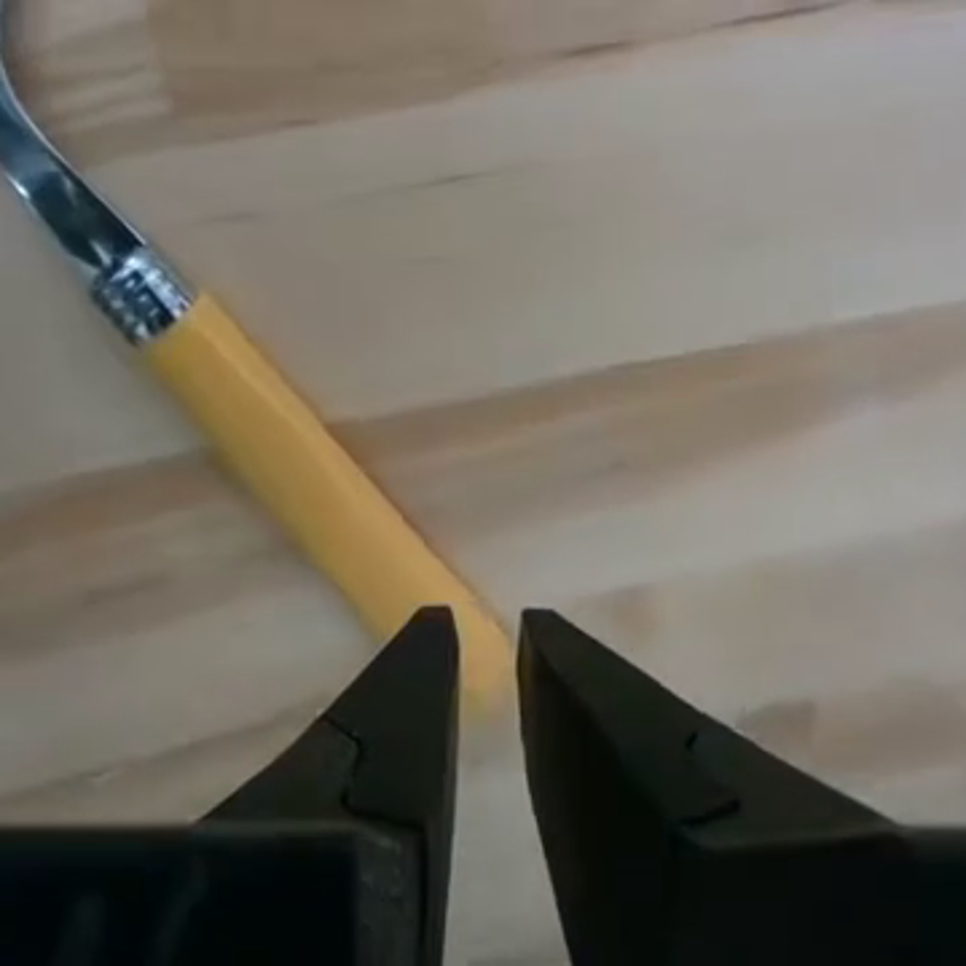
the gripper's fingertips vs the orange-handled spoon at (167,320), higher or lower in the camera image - Lower.
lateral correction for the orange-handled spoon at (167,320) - Left.
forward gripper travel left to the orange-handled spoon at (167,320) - 1.0in.
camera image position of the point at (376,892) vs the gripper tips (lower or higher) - Lower.
